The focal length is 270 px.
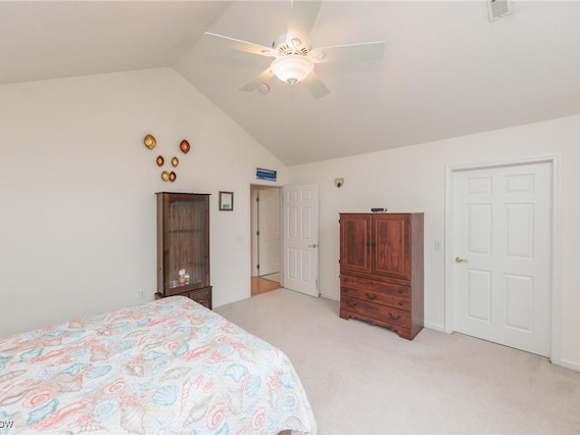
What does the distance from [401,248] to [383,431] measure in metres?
1.80

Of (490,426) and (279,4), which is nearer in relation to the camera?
(490,426)

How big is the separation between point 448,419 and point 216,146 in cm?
385

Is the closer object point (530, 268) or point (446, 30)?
point (446, 30)

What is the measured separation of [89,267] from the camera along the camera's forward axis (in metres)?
2.84

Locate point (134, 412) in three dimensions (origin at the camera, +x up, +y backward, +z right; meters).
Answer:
(-0.78, -1.07, -0.63)

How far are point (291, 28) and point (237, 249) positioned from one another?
325 cm

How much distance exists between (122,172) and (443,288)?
13.1 feet

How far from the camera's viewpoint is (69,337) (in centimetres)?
165

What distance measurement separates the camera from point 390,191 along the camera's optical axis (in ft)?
12.0

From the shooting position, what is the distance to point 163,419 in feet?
3.54

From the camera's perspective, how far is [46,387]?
1.17 metres

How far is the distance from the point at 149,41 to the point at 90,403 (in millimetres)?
2854

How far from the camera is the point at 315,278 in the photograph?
4537 millimetres

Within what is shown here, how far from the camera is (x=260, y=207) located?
20.1 ft

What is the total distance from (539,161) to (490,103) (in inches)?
29.4

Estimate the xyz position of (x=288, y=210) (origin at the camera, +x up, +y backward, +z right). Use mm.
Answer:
(121, -4938, -35)

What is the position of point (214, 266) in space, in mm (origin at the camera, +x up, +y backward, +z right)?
(-719, -3959, -1117)

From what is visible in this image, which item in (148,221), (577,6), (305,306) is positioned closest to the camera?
(577,6)

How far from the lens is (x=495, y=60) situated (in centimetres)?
220

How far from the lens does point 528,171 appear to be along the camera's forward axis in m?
2.76

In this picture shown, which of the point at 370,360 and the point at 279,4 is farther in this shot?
the point at 370,360

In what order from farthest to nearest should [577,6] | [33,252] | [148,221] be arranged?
1. [148,221]
2. [33,252]
3. [577,6]
